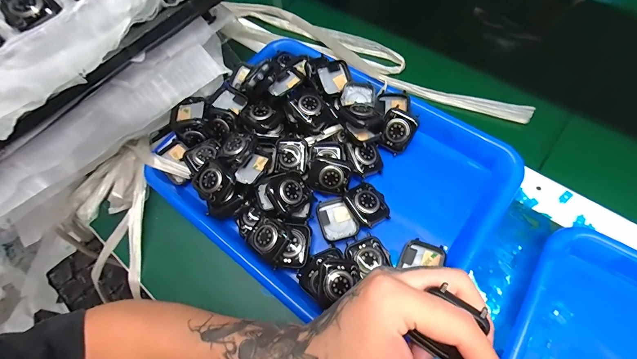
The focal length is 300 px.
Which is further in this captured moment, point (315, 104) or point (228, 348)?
point (315, 104)

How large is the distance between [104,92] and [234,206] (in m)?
0.163

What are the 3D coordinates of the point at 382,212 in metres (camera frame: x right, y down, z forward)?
(0.063, 0.032, 0.298)

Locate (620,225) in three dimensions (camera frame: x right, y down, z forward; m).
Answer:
(0.289, 0.044, 0.288)

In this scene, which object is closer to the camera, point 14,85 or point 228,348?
point 228,348

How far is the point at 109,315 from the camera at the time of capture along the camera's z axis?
0.254 metres

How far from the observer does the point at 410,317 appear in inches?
6.18

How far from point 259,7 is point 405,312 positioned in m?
0.450

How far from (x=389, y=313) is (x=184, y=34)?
31.6 cm

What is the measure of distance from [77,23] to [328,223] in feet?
0.934

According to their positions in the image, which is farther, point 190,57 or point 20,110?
point 190,57

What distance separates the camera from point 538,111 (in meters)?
0.346

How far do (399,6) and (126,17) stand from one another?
59.36 inches

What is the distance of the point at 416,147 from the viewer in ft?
1.079

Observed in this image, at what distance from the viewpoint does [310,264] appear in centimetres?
28.0

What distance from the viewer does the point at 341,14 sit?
4.538ft

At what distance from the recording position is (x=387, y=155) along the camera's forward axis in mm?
332

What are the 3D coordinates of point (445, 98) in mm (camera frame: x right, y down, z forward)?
(154, -98, 366)

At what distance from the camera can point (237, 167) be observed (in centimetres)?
31.4

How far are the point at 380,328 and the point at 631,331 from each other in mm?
248

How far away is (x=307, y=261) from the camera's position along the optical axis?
0.283m

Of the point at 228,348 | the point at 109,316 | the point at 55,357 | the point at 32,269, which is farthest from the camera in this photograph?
the point at 32,269

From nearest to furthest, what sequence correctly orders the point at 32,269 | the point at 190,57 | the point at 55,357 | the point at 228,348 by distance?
the point at 228,348, the point at 55,357, the point at 190,57, the point at 32,269
